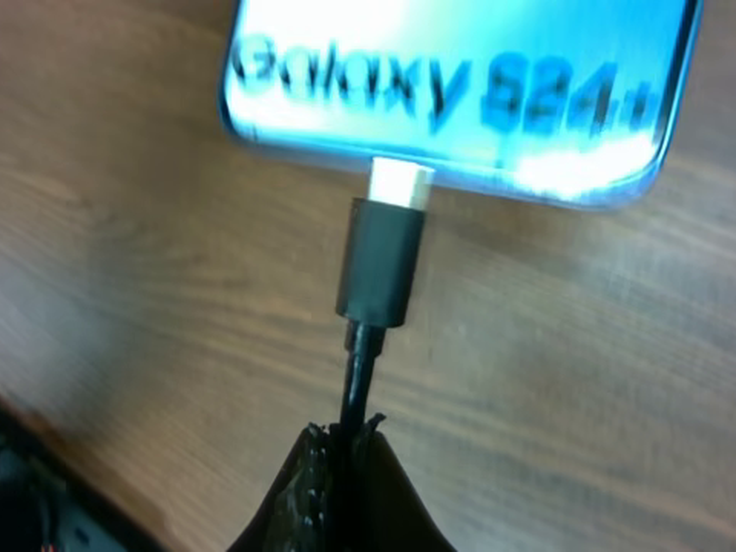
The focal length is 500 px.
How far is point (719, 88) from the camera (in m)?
0.252
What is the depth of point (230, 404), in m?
0.349
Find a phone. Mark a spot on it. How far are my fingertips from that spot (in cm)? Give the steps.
Where the fingertips would meet: at (354, 456), depth ~ 9.5 cm
Phone: at (515, 92), depth ~ 7.5 cm
Forward = object depth - fingertip depth = 7.5 - 9.5 = -2.0 cm
Right of the fingertips ~ 2.5 cm
Down from the fingertips ~ -6.2 cm
Total distance = sqrt(forward**2 + right**2 + down**2) = sqrt((-2.0)**2 + 2.5**2 + (-6.2)**2) = 7.0 cm
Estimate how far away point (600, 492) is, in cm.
25.9
